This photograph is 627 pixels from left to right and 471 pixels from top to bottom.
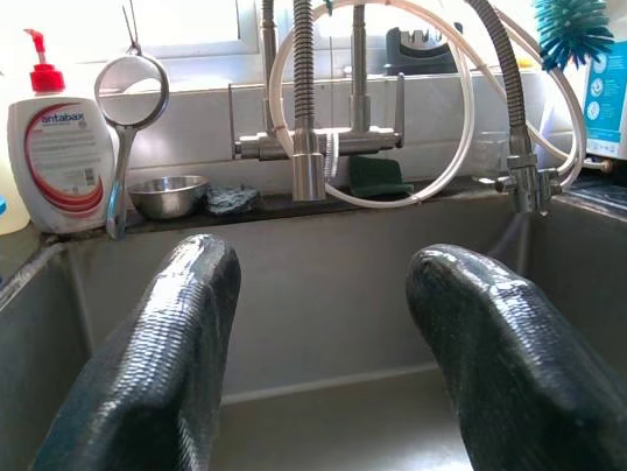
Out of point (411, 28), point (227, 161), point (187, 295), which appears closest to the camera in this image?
point (187, 295)

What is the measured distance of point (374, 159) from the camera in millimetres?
555

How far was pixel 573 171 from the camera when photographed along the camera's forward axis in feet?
1.436

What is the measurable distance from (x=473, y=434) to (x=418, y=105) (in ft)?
1.718

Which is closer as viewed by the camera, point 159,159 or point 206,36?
point 159,159

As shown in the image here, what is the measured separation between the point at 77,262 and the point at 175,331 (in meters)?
0.450

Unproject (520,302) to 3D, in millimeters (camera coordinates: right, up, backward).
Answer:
(30, -10, -70)

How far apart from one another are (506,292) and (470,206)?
485mm

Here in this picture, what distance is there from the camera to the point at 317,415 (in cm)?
52.5

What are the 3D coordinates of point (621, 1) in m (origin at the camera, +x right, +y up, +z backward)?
(0.307, 0.234, -0.473)

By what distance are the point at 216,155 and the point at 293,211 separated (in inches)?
4.30

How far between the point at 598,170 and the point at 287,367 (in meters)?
0.424

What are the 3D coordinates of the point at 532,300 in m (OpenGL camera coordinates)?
(0.032, -0.009, -0.070)

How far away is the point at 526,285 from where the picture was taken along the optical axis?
0.239 ft

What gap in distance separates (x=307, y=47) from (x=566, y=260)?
1.188 feet

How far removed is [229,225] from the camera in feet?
1.572

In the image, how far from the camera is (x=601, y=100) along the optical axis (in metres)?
0.523

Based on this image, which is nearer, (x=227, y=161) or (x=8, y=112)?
(x=8, y=112)

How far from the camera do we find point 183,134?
504mm

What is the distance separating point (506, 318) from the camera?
6.8 cm

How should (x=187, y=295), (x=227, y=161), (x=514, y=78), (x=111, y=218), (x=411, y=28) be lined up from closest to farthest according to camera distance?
(x=187, y=295), (x=514, y=78), (x=111, y=218), (x=227, y=161), (x=411, y=28)

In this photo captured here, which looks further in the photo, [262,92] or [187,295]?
[262,92]

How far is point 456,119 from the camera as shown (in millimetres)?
569
